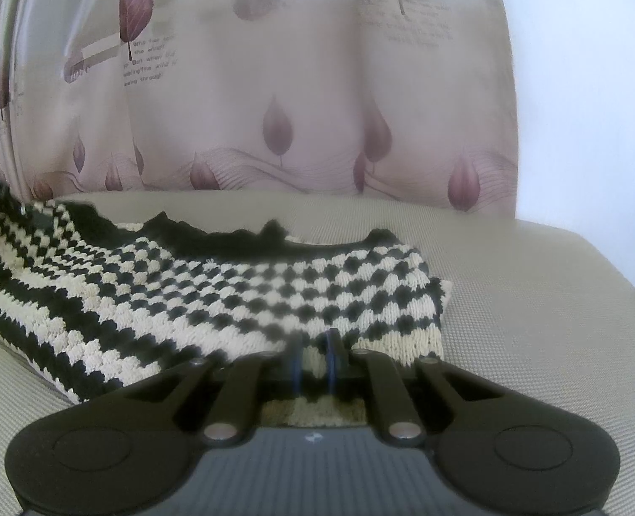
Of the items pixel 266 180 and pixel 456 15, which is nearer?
pixel 456 15

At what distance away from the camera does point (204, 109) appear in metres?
0.409

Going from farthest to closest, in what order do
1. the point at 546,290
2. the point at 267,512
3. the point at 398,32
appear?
1. the point at 398,32
2. the point at 546,290
3. the point at 267,512

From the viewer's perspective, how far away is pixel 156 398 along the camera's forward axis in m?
0.066

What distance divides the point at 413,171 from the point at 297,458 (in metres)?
0.399

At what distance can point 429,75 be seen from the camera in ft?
1.088

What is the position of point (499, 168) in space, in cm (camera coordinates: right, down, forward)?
(25.5, -12.8, 37.3)

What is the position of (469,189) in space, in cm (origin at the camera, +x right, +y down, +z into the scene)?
(21.2, -9.7, 39.3)

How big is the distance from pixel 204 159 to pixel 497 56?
45.1cm

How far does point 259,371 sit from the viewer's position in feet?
0.265

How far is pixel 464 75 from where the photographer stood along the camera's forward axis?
322mm

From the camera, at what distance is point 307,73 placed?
364 mm

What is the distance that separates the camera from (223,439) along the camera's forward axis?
52 mm

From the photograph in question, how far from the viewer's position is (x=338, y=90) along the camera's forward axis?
365 millimetres

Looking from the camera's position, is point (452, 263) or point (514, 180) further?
point (514, 180)

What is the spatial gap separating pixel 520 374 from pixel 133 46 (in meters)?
0.655

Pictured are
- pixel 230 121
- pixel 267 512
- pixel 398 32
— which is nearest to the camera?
pixel 267 512

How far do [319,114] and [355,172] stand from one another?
9.3 centimetres

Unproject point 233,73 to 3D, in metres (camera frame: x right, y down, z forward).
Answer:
(-0.121, -0.265, 0.381)

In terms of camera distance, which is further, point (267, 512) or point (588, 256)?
point (588, 256)

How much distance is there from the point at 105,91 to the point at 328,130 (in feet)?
1.465

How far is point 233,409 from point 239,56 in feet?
1.489

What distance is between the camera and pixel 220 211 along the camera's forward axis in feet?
1.396
